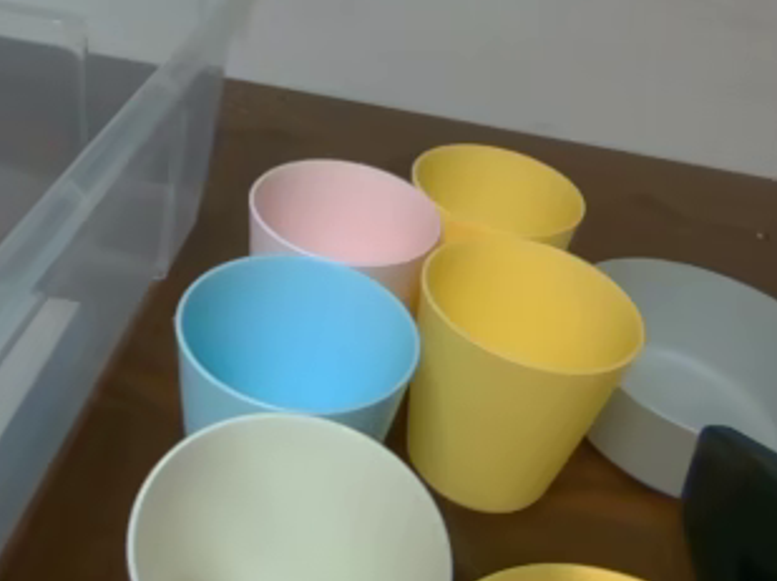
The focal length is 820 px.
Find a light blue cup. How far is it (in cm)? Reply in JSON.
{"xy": [297, 333], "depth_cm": 29.6}
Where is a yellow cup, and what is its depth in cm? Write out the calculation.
Pixel: (526, 318)
Edge pixels: (512, 509), (538, 244)
Apparent size = √((538 − 512)² + (509 − 244)²) = 266 px
Real size ≈ 9.9 cm
Distance = focal length × real size / apparent size = 820 × 9.9 / 266 = 30.5 cm
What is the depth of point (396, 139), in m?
0.575
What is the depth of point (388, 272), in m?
0.288
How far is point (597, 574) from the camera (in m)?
0.232
